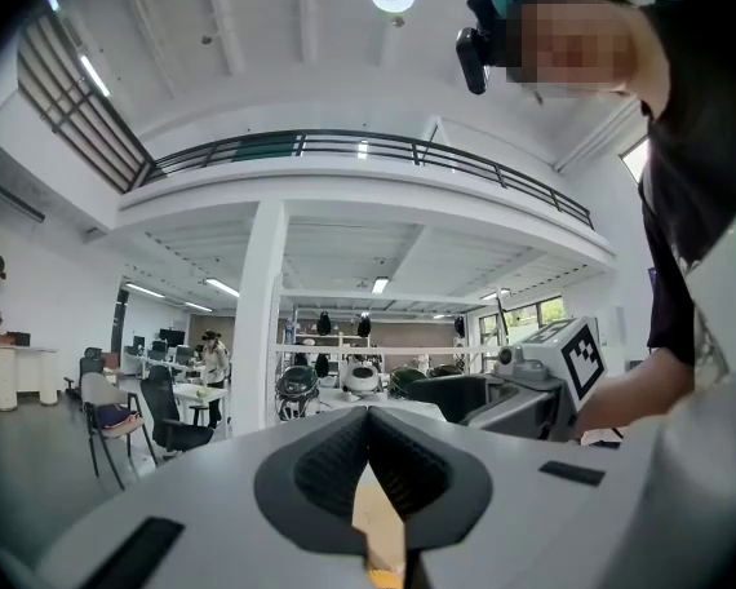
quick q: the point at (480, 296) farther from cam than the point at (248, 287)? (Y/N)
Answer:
Y
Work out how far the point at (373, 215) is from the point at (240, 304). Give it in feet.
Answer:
4.4 feet
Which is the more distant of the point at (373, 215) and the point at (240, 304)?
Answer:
the point at (373, 215)
